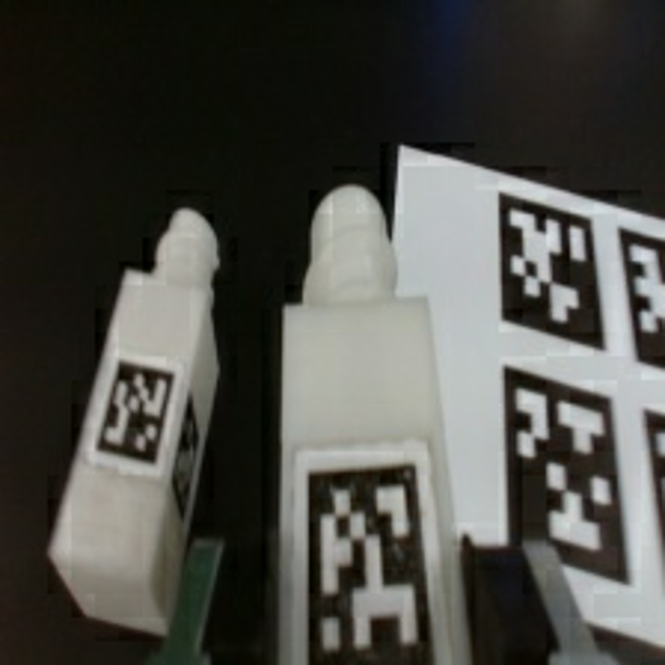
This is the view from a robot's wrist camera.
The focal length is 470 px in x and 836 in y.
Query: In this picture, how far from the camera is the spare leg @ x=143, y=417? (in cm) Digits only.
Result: 15.5
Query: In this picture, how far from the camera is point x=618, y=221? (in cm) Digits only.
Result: 24.7
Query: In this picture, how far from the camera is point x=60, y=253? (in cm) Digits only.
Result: 21.2
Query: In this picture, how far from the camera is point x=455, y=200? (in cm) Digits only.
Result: 24.3
